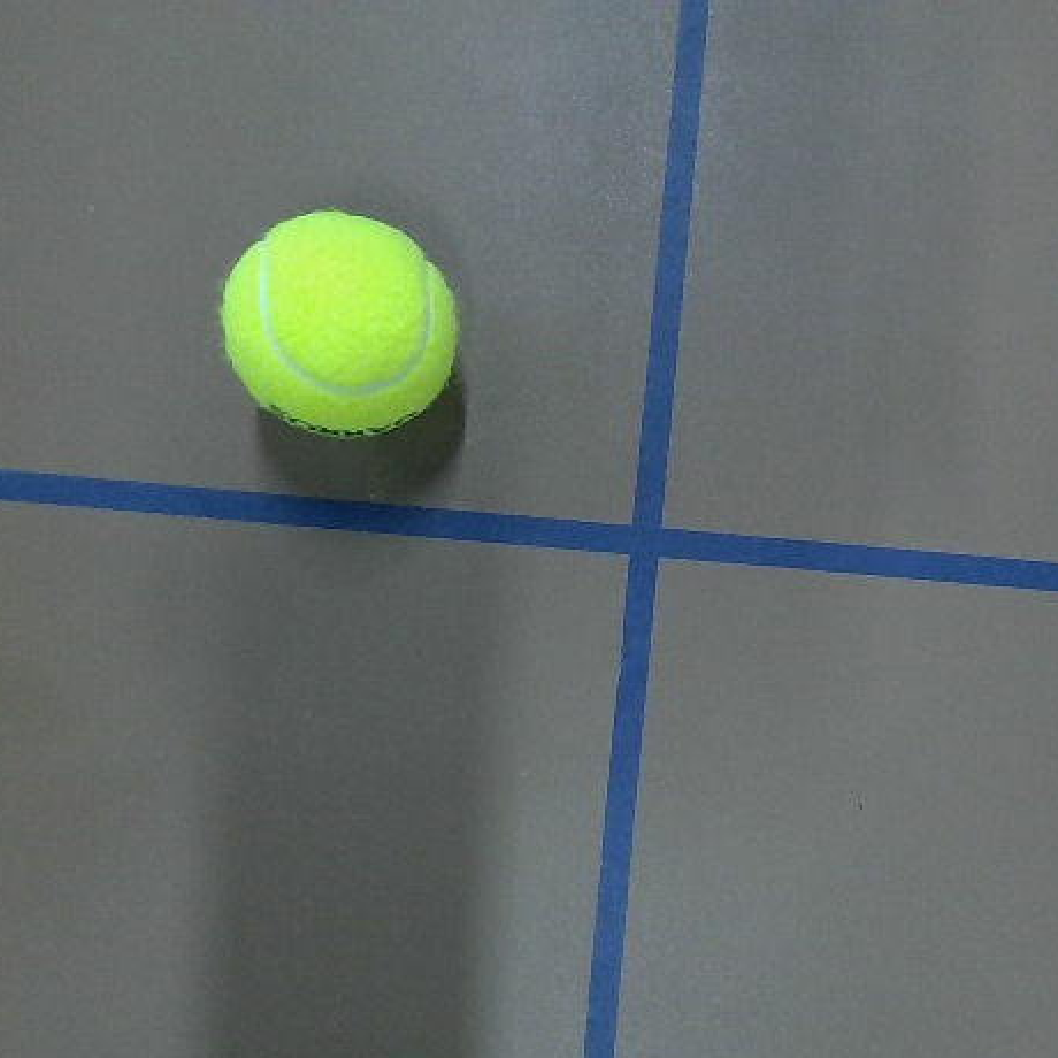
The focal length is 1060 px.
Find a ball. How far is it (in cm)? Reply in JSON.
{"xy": [339, 311], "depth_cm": 30.0}
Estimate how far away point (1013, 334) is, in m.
0.376
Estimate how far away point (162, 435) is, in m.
0.358
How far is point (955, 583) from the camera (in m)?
0.371
